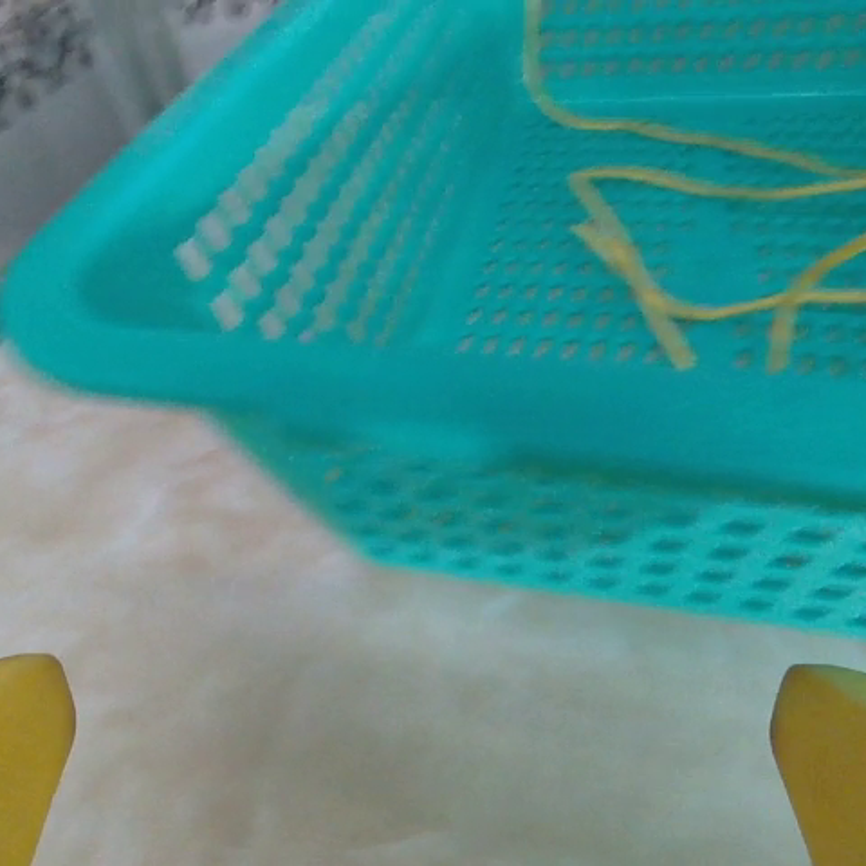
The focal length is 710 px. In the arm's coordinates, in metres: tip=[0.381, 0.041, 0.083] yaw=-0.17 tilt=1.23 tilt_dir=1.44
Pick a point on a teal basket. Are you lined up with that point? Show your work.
Teal basket: pixel (331, 260)
Spot straight below the gripper: (456, 849)
Gap right in the picture ≈ -0.027 m
Gap up in the picture ≈ 0.135 m
Picture right, in the arm's axes = (cos(yaw), sin(yaw)) = (cos(-0.17), sin(-0.17)) = (0.986, -0.169)
Picture up, in the arm's axes = (-sin(yaw), cos(yaw)) = (0.169, 0.986)
Move = gap right × picture right + gap up × picture up = -0.027 × (0.986, -0.169) + 0.135 × (0.169, 0.986) = (-0.004, 0.138) m
Goal = tip + move = (0.381, 0.041) + (-0.004, 0.138) = (0.377, 0.179) m
Length of the move = √((-0.004)² + 0.138²) = 0.138 m
Lined up (within 0.02 m)? 0.138 ≥ 0.02, so no
